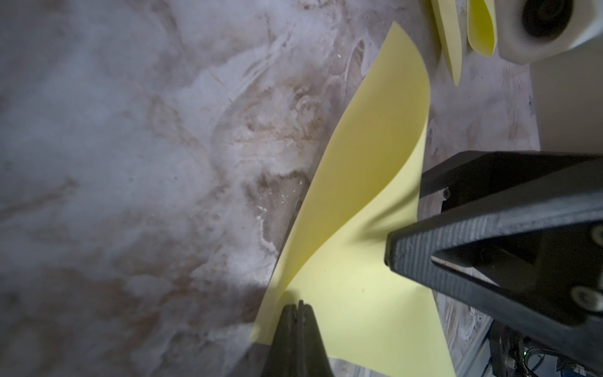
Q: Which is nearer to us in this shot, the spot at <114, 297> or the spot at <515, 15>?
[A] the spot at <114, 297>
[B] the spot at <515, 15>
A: A
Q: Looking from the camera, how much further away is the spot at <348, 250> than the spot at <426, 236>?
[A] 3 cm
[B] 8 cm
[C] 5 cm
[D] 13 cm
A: A
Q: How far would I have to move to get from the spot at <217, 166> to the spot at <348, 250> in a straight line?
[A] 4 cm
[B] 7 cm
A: B
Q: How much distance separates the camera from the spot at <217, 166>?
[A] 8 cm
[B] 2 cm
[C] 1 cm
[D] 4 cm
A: A
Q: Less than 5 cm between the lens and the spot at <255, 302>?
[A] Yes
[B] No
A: B
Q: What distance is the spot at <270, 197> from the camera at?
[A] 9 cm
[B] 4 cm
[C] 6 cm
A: A
